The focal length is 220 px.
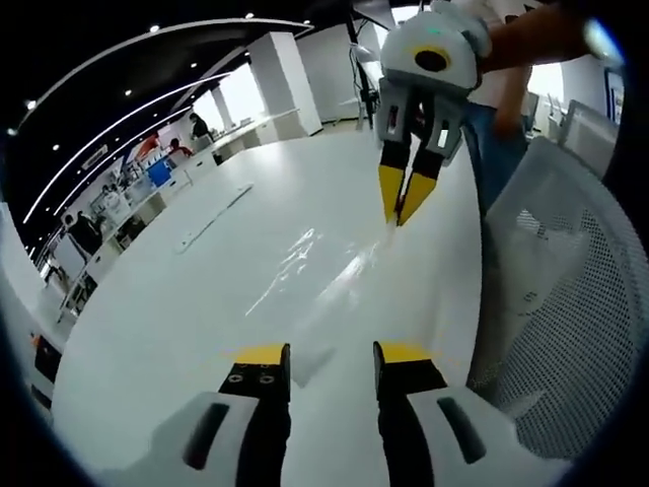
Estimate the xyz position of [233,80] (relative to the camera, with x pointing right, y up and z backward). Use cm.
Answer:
(-249.6, 421.8, -385.3)

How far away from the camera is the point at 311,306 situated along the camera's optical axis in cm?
25.5

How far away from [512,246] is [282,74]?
418.0 centimetres

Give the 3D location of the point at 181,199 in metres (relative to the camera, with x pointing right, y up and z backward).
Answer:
(-0.778, 0.241, -0.897)

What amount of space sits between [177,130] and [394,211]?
706.6 cm

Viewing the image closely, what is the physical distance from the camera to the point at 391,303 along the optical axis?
0.229 metres

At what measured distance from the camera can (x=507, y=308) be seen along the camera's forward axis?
16.8 cm

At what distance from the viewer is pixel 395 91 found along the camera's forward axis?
15.2cm

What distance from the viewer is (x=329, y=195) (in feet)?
1.473

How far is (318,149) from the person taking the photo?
734 mm

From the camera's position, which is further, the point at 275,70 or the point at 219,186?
the point at 275,70

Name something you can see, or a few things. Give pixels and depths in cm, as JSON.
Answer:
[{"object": "white worktop", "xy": [182, 315], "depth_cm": 29.8}]

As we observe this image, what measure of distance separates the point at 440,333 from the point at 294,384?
158 mm

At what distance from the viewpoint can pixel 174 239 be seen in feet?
1.765

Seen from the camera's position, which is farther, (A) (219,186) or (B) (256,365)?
(A) (219,186)

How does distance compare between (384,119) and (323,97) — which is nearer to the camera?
(384,119)

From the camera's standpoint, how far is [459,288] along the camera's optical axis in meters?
0.214

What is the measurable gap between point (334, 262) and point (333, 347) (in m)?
0.125
